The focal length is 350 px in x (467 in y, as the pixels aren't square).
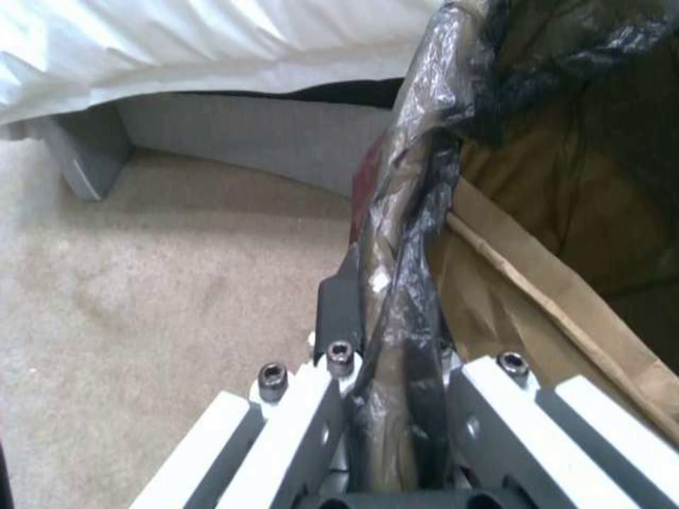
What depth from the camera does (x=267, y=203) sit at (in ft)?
2.360

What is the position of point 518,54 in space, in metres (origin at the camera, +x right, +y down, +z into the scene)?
(0.083, -0.070, 0.159)

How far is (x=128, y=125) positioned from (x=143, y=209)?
159mm

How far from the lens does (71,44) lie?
46.9 cm

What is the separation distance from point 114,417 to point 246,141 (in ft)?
1.443

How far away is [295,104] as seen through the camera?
63.8 cm

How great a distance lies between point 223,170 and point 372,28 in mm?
449

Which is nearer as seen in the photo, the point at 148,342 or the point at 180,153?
the point at 148,342

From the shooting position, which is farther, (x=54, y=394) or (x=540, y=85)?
(x=54, y=394)

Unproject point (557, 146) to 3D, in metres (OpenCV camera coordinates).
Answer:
(0.133, -0.049, 0.208)

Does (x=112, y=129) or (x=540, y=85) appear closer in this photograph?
(x=540, y=85)

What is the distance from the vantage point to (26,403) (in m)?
0.499

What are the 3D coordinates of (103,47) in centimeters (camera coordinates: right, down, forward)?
(-32.3, -21.3, 46.9)

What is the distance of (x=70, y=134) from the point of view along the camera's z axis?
2.032ft

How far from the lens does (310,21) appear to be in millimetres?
437

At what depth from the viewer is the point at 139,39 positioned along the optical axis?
1.518 ft

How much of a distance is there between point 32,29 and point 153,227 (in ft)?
0.945

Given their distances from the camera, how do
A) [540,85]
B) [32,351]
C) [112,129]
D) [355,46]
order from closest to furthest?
[540,85]
[355,46]
[32,351]
[112,129]

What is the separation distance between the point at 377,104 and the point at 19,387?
0.643 m

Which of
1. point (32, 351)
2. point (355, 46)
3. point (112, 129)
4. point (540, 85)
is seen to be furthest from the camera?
point (112, 129)

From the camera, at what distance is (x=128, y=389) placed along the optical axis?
517mm

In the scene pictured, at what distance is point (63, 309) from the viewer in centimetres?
57.7

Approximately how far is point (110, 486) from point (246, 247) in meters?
0.343
